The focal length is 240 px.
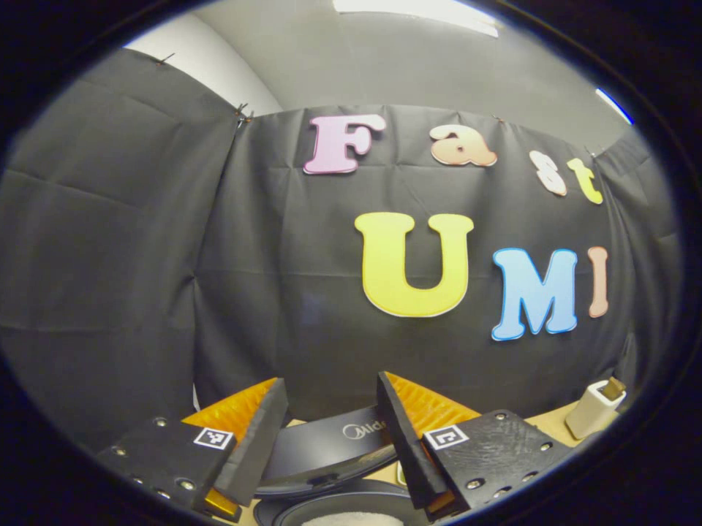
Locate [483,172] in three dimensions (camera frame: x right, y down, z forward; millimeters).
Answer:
(474, -361, 670)

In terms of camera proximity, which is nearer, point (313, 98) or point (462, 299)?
point (462, 299)

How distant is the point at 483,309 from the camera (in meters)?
0.58

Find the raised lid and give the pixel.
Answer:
[331,446]

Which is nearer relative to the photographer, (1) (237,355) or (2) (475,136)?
(1) (237,355)

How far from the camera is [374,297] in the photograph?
0.61 metres

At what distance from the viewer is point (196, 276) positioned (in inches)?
27.10

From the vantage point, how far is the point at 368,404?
0.57 meters

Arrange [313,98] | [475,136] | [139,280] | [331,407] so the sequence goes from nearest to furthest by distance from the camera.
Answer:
[139,280] < [331,407] < [475,136] < [313,98]

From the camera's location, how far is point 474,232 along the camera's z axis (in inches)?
24.83

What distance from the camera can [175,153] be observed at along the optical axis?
54.9 centimetres

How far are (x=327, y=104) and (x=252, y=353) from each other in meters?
2.85

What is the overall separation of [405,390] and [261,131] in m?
1.12

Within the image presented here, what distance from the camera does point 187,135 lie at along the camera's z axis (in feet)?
1.91

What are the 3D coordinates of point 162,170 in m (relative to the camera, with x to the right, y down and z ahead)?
(-0.601, -0.348, 0.514)

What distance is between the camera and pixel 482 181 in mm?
663

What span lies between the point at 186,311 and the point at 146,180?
1.648ft

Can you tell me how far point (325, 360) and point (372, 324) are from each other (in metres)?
0.18
